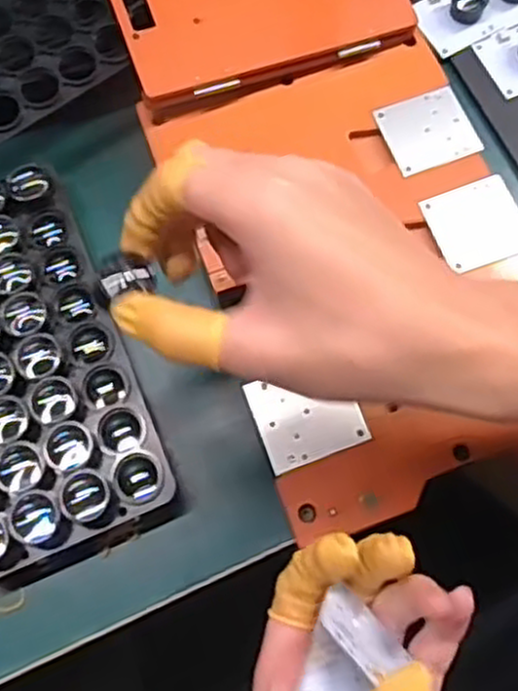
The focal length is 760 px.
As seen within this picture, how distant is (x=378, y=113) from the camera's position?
0.410 m

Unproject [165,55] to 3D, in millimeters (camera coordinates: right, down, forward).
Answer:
(-50, -157, 391)

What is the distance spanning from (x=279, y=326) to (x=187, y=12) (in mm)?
230

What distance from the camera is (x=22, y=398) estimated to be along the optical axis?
1.197 ft

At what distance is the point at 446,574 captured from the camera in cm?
58.8

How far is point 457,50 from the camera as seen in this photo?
1.485ft

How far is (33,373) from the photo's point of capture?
0.369m

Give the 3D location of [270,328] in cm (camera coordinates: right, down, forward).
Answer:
(0.4, -0.7, 25.8)

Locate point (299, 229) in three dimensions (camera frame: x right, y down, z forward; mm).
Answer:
(13, -40, 248)

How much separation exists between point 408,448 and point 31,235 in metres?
0.221

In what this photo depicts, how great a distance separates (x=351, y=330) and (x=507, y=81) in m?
0.278

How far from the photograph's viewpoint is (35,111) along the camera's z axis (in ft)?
1.277

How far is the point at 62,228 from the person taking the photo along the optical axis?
1.334ft

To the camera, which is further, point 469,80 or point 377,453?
point 469,80

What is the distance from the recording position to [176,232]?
30.3 centimetres

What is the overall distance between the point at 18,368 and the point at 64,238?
3.11 inches

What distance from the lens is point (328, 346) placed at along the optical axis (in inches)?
9.98

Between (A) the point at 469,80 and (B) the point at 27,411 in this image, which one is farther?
(A) the point at 469,80

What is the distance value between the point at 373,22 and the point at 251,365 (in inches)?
9.79

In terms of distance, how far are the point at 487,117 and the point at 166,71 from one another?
0.634ft
